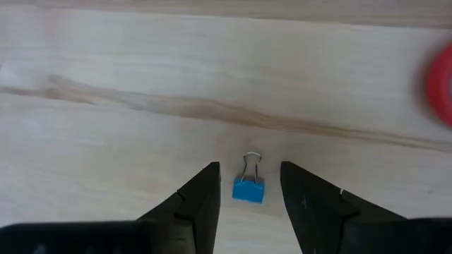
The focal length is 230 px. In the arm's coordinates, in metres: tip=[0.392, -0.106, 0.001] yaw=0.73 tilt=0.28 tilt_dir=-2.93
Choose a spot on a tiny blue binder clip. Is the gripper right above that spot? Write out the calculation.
Tiny blue binder clip: at (248, 190)
Spot straight below the gripper: (250, 166)
Gap right in the image ≈ -0.001 m
Gap up in the image ≈ -0.011 m
Image right, in the arm's axes = (cos(yaw), sin(yaw)) = (cos(0.73), sin(0.73)) = (0.745, 0.667)
Image up, in the arm's axes = (-sin(yaw), cos(yaw)) = (-0.667, 0.745)
Move = gap right · image right + gap up · image up = -0.001 · (0.745, 0.667) + (-0.011) · (-0.667, 0.745) = (0.007, -0.009) m
New position = tip + move = (0.392, -0.106) + (0.007, -0.009) = (0.399, -0.115) m
Distance to move = √(0.007² + (-0.009)²) = 0.011 m
Lined up (within 0.02 m)? 0.011 < 0.02, so yes
